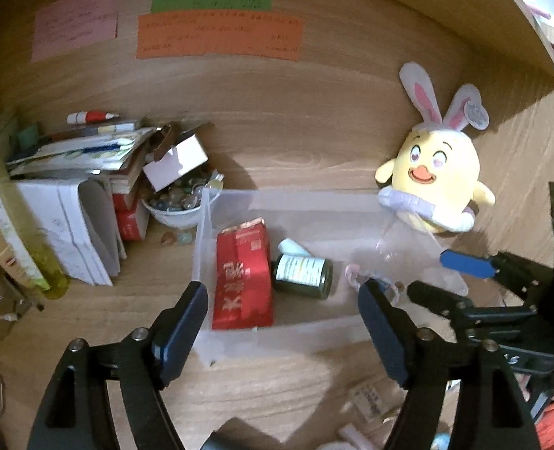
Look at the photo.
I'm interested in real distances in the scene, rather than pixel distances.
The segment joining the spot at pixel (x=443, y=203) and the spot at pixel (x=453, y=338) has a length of 0.187 metres.
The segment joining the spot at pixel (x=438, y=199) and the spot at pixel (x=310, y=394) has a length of 0.297 metres.
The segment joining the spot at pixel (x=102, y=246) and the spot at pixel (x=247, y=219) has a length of 0.168 metres.
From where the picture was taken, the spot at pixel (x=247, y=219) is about 0.283 metres away.
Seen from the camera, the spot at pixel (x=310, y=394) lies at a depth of 0.177 metres.
